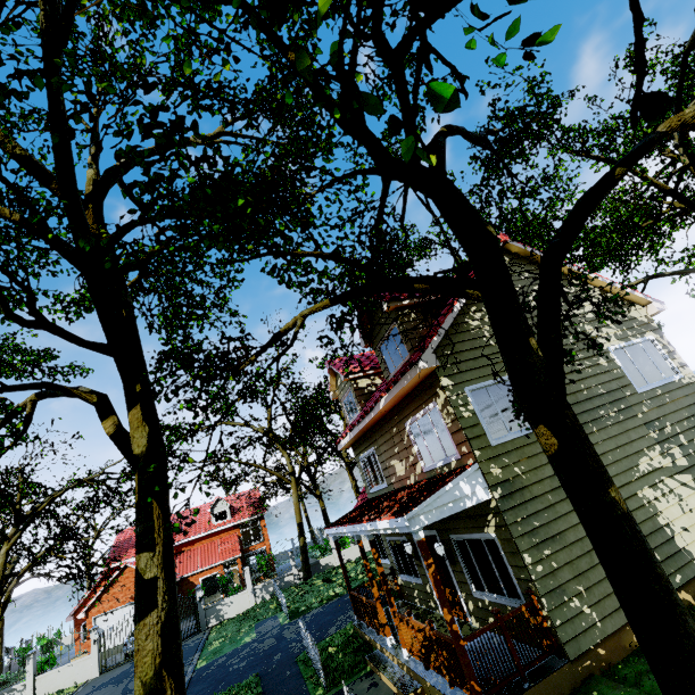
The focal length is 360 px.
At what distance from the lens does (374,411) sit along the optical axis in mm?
11182

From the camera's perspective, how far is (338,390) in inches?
616

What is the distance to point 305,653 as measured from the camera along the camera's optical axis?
1289cm

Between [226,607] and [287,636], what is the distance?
12.5 m

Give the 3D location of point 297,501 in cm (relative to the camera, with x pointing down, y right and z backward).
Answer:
(1187, -388, -2826)

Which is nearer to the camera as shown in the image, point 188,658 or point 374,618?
point 374,618

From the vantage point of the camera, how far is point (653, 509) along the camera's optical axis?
8314 millimetres

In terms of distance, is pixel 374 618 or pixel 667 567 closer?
pixel 667 567

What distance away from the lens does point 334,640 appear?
511 inches

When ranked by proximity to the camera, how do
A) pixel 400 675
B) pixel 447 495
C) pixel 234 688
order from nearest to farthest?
pixel 447 495, pixel 400 675, pixel 234 688

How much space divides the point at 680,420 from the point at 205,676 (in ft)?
62.8

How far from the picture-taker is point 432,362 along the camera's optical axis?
8378 mm

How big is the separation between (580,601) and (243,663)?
1354cm

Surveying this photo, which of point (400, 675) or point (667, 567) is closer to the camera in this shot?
point (667, 567)

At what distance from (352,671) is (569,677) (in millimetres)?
6220

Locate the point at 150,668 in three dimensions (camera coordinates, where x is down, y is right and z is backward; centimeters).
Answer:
(496, -304, -565)

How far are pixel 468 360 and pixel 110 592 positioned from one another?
3646 centimetres

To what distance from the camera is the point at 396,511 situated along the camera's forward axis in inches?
310

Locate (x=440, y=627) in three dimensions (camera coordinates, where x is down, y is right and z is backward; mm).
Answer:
(7429, 2473, -9805)

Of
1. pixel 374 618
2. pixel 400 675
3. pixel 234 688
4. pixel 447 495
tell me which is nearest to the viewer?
pixel 447 495

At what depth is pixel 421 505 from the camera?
7.12 meters

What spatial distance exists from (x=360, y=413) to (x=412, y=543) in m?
4.44

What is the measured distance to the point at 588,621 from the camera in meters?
6.88
